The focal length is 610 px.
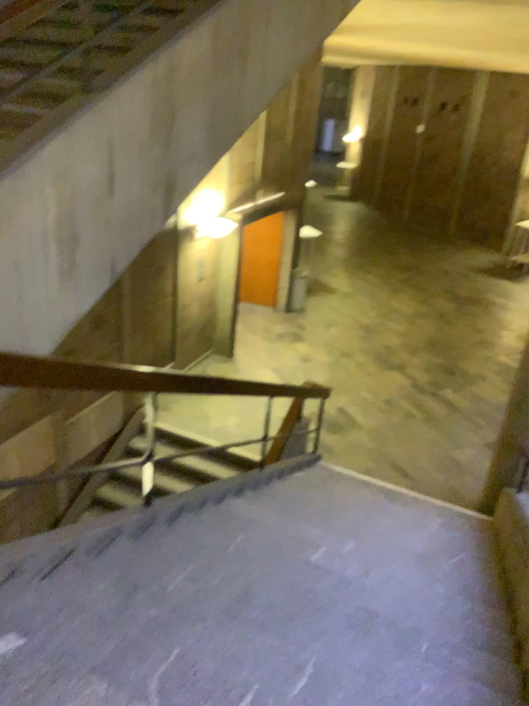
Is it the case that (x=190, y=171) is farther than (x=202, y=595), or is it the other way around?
(x=190, y=171)

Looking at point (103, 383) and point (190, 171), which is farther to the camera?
point (190, 171)

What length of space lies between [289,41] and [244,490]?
3.11 meters

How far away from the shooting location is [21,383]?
2.12 meters

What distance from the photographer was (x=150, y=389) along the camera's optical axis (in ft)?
8.90

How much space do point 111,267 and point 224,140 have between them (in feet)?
3.89

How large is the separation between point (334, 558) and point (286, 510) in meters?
0.79

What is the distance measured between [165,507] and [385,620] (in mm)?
1385

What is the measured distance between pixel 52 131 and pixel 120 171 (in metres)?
0.41

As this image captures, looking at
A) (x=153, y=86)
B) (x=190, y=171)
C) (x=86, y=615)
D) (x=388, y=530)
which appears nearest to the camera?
(x=86, y=615)

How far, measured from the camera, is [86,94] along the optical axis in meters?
2.49

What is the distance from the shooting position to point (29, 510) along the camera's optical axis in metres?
2.43

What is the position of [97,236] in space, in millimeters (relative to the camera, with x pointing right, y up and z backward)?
(-721, 503, -2610)

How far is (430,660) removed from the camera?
8.37 feet

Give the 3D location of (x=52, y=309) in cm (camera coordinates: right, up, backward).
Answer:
(-86, 17, -245)

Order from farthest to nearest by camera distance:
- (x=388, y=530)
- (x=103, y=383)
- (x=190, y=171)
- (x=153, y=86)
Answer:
(x=388, y=530) → (x=190, y=171) → (x=153, y=86) → (x=103, y=383)

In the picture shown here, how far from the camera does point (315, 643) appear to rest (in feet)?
7.89

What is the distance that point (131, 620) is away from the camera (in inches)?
87.5

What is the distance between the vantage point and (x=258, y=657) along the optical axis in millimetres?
2171

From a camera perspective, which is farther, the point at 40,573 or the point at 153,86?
the point at 153,86

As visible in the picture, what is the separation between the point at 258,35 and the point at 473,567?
3.68m

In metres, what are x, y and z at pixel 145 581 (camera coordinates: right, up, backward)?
(-0.50, -0.97, -2.58)

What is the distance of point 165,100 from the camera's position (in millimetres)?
2832
